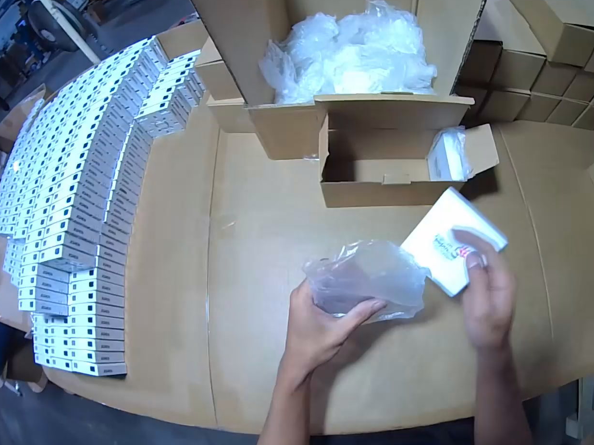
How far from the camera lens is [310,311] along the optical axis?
11.78 inches

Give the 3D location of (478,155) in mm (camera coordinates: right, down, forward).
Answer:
(256, -100, 360)

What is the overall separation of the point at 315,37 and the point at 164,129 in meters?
0.389

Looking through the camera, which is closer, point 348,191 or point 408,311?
point 408,311

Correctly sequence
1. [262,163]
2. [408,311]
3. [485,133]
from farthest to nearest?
1. [262,163]
2. [485,133]
3. [408,311]

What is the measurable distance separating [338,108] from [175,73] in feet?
1.435

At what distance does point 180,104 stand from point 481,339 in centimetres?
69.8

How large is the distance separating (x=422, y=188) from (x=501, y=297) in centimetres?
19.5

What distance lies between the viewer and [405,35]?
19.06 inches

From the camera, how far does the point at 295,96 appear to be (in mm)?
460

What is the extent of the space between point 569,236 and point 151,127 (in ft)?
2.987

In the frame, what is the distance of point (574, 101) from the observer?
0.382 m

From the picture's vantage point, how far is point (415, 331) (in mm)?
400

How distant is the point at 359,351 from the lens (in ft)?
1.333

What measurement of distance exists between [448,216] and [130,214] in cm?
59.8

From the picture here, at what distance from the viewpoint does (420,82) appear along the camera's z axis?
16.70 inches

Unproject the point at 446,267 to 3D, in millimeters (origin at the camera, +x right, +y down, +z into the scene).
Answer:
(160, 48, 289)

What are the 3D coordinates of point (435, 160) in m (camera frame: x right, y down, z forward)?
(0.224, -0.104, 0.442)

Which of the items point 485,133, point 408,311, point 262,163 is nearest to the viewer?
point 408,311

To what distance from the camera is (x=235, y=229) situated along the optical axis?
53.8 cm

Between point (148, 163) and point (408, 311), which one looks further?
point (148, 163)

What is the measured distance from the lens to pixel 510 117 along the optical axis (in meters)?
0.482
